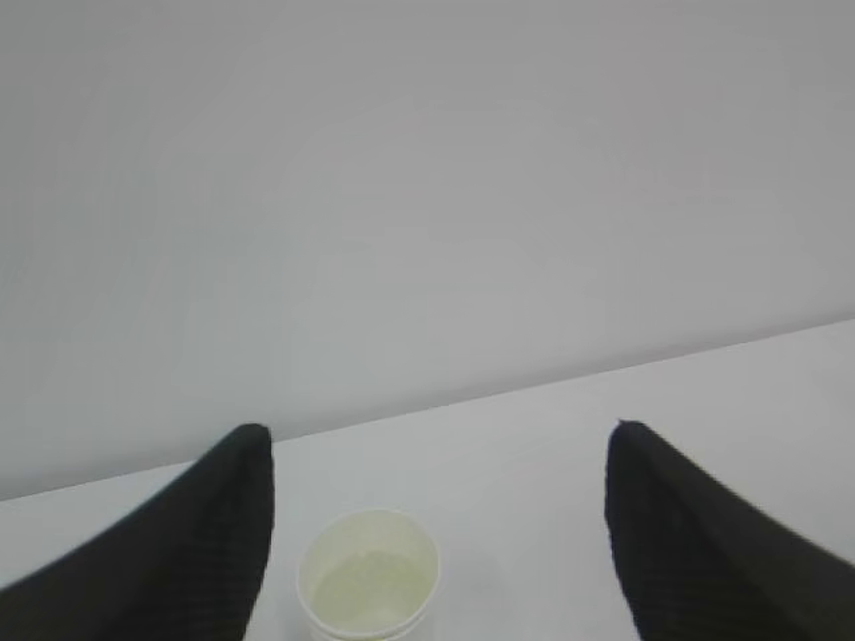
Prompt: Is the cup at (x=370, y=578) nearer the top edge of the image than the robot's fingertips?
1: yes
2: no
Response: 2: no

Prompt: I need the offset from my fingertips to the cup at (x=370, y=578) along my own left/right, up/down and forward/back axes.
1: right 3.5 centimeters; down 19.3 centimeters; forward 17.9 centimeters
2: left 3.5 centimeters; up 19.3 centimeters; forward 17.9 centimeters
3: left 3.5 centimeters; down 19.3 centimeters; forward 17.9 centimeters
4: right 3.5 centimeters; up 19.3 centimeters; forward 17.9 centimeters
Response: 3: left 3.5 centimeters; down 19.3 centimeters; forward 17.9 centimeters

